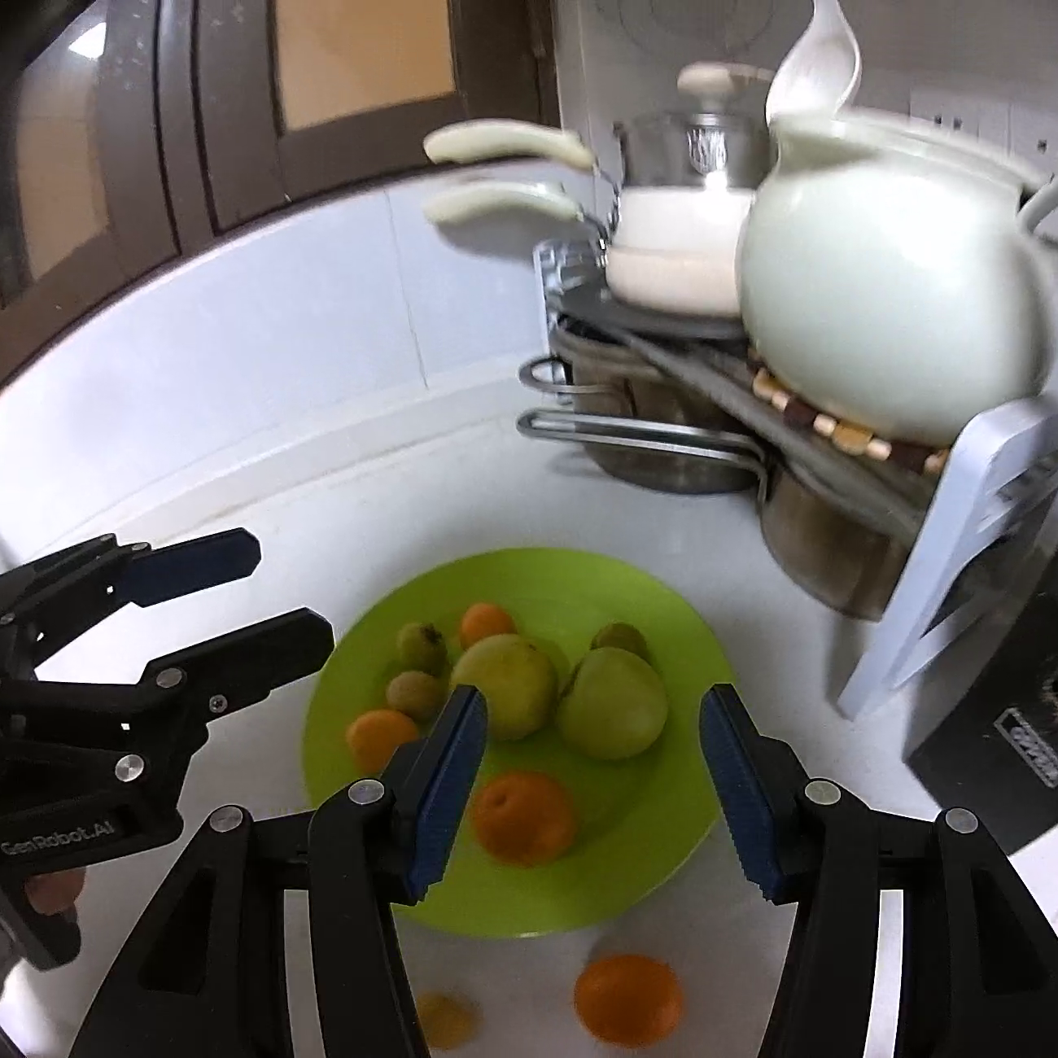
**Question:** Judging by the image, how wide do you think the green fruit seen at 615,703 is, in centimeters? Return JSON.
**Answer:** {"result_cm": 4.3}

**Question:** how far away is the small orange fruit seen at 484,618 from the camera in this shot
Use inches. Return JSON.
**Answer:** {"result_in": 10.0}

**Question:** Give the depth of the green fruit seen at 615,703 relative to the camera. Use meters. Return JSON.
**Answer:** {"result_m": 0.199}

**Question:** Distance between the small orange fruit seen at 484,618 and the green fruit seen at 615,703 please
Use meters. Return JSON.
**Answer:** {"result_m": 0.090}

